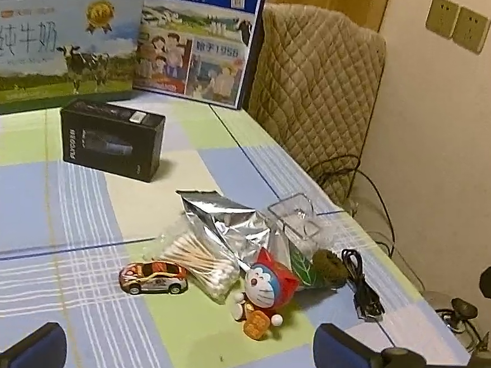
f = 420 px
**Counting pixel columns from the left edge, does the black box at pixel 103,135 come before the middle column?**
yes

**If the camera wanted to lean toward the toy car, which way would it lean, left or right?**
left

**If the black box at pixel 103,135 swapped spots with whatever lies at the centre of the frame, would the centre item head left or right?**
left

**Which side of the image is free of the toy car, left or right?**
right

